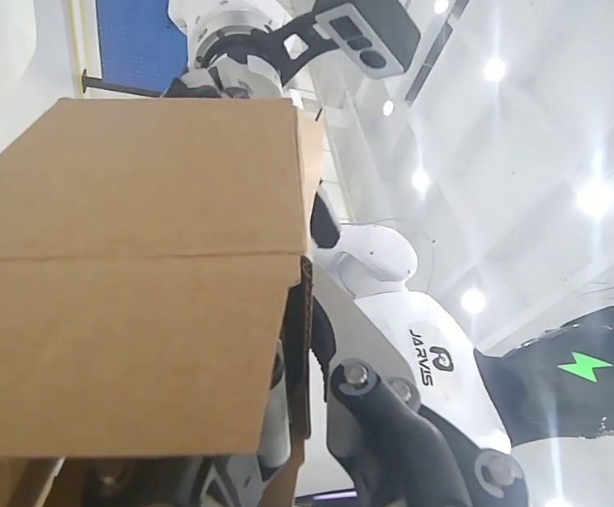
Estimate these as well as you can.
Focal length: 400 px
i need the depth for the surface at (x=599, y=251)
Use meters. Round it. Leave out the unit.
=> 4.1
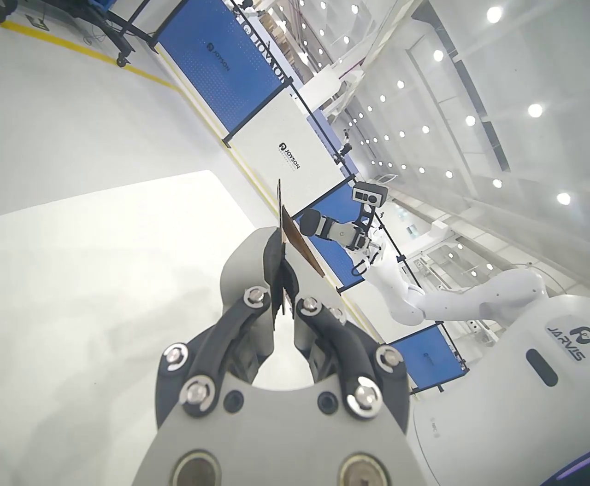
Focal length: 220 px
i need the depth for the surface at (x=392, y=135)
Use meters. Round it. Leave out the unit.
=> 6.8
